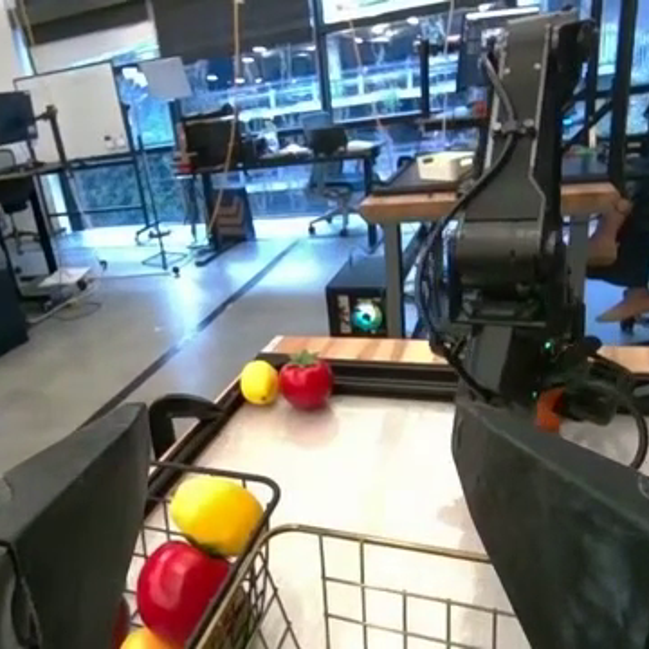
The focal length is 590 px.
Side to side, the width of the red fruit at (307, 375) is about 6.7 cm.
